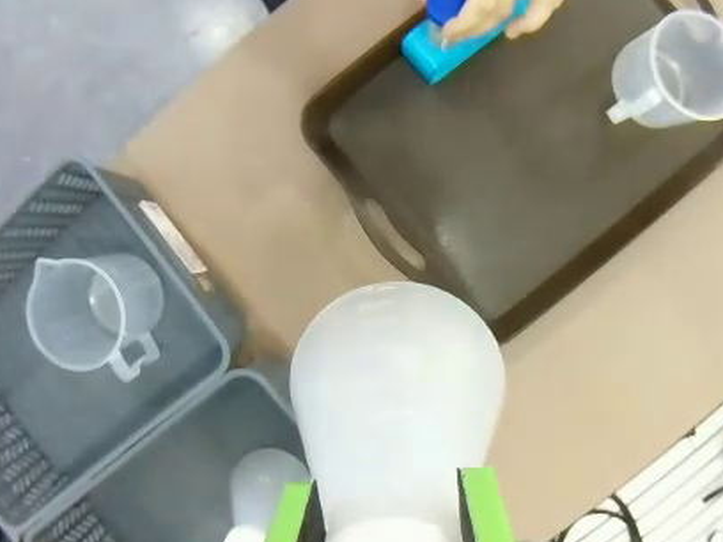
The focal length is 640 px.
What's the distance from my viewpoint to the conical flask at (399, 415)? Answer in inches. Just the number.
6.8
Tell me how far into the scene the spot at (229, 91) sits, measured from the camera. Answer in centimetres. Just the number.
60.0
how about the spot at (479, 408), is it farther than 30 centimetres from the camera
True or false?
false
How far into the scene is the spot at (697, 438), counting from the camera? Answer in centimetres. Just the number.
75.5
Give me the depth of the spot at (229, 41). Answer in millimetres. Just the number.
1474
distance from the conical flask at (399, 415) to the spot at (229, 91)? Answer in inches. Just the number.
19.6
